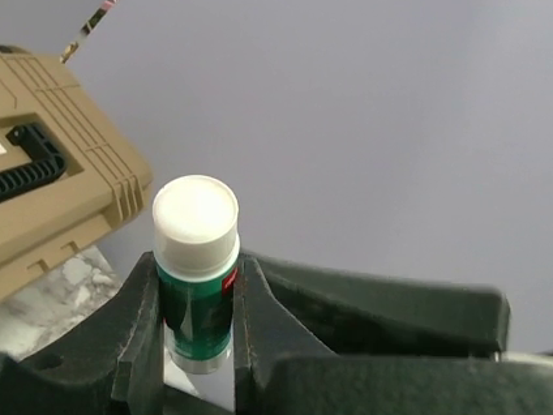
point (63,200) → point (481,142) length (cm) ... 48.2
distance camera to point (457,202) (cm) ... 65.7
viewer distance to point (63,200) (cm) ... 45.0
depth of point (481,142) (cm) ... 63.6
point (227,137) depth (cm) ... 74.3
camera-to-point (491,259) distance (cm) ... 65.6
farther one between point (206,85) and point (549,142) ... point (206,85)
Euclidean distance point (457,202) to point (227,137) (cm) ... 32.2
